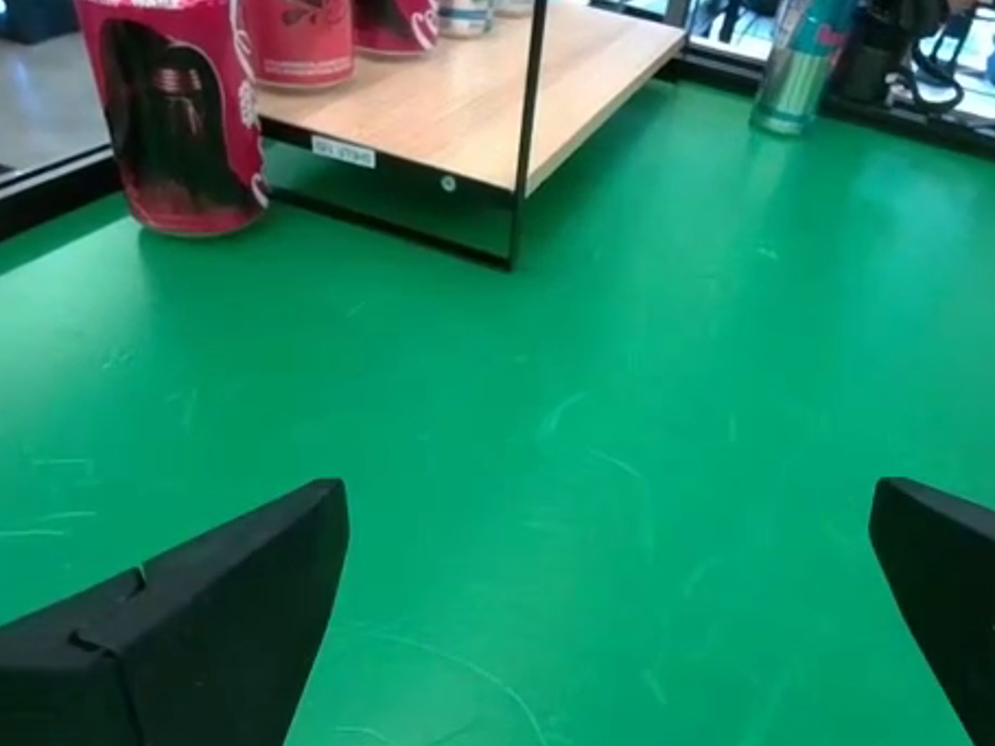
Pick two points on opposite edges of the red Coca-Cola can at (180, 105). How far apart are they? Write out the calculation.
Physical span ≈ 6.2 cm
Opposite edges: (106, 116), (255, 95)
Span in the image = √((255 − 106)² + (116 − 95)²) = 150 px
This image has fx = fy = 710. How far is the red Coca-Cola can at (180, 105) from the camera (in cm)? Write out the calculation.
Distance from the camera = focal length × physical span ÷ span in the image = 710 × 6.2 ÷ 150 = 29.3 cm
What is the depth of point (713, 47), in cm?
70.8
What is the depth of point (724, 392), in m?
0.319
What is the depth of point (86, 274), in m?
0.317
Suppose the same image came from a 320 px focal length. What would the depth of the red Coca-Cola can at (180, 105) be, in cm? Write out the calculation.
Distance from the camera = focal length × physical span ÷ span in the image = 320 × 6.2 ÷ 150 = 13.2 cm
